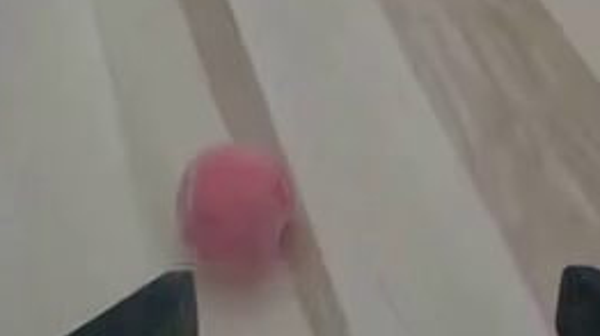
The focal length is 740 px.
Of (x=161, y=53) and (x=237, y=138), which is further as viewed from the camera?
(x=161, y=53)

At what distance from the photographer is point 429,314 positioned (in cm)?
17.9

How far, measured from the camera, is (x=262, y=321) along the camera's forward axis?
185mm

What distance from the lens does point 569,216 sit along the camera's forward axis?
7.39 inches

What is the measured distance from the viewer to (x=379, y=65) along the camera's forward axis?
0.731 feet

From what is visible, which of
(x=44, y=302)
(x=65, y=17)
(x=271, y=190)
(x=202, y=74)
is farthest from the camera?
(x=65, y=17)

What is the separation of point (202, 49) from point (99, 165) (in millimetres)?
50

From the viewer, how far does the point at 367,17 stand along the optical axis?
234 mm

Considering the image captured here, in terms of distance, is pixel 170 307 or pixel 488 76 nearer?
pixel 170 307

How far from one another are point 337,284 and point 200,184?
43mm

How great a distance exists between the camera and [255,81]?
0.227m

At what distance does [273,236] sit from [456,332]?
49 millimetres

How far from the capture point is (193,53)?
23.6 centimetres

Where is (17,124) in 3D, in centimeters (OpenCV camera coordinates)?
(-8.7, -1.3, 23.1)

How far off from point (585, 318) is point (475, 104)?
0.120 m

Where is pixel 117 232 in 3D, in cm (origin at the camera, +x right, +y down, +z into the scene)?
(-5.0, 1.8, 20.5)

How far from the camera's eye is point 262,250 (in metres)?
0.183

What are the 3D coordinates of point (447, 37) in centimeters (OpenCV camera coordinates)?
(4.5, -3.9, 22.5)

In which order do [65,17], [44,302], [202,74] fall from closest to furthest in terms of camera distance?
[44,302] → [202,74] → [65,17]

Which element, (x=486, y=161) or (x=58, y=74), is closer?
(x=486, y=161)

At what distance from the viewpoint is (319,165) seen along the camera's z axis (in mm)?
207

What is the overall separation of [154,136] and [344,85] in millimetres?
58
